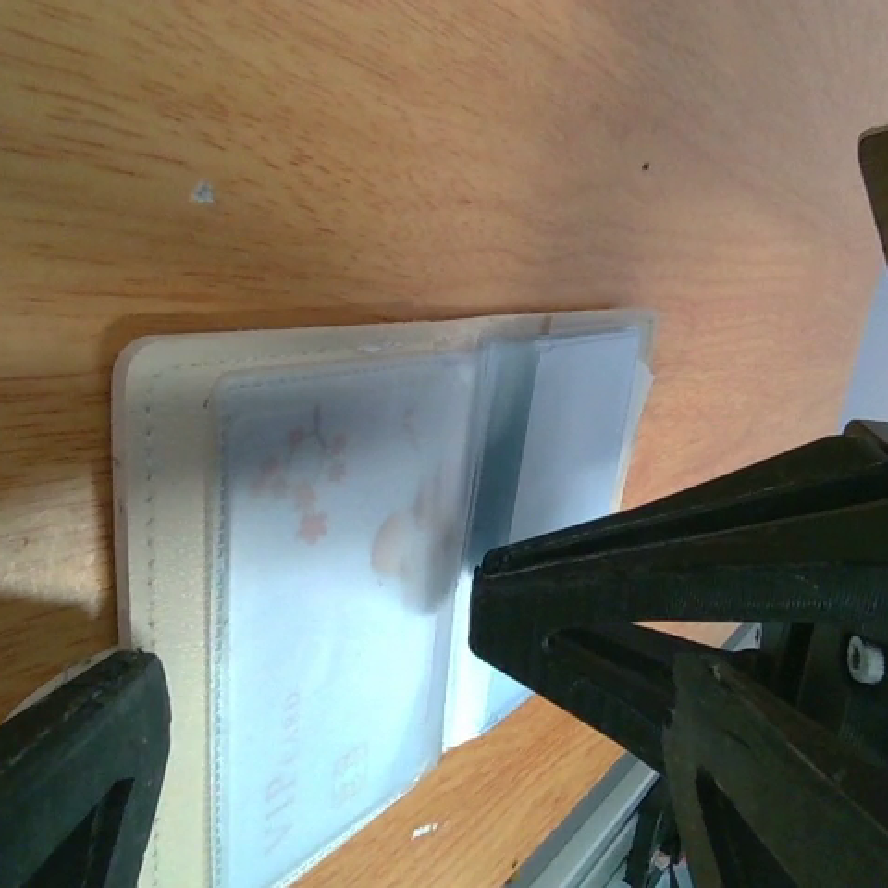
To bring the pale blue credit card near <322, 611> toward the pale beige sleeve near <165, 481>, should the gripper drag it rightward in the image?
Answer:
no
If the pale beige sleeve near <165, 481> is to end up where the pale blue credit card near <322, 611> is now, must it go right or left in the camera view?
Answer:
right
